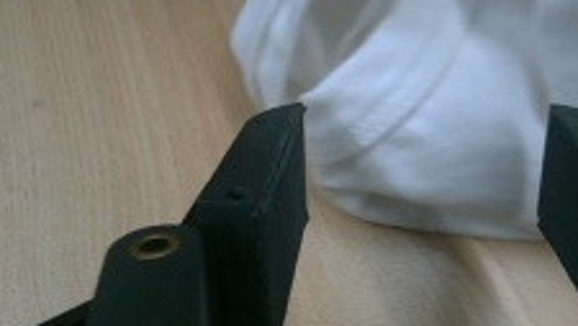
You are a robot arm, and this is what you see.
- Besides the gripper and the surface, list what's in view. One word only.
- Fabric
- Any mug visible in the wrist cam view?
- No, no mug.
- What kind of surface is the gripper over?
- It's over a light wood-grain surface.
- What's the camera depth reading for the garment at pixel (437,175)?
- I'd estimate 10.8 centimeters.
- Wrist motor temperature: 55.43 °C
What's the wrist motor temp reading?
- 55.43 °C
